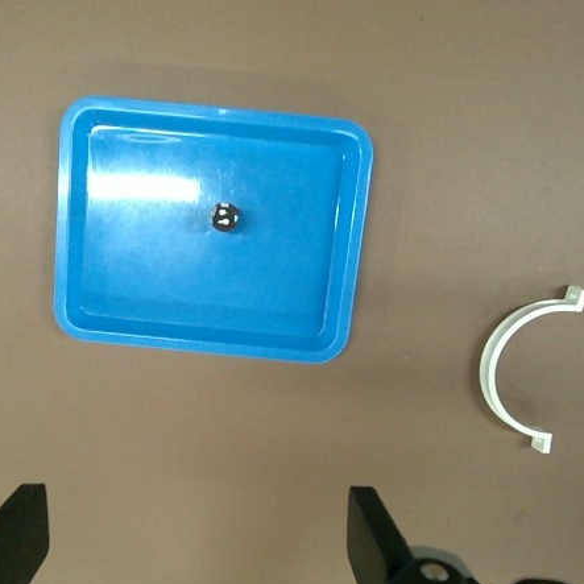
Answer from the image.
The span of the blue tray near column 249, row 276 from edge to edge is 33 centimetres.
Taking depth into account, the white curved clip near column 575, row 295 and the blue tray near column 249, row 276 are 37 centimetres apart.
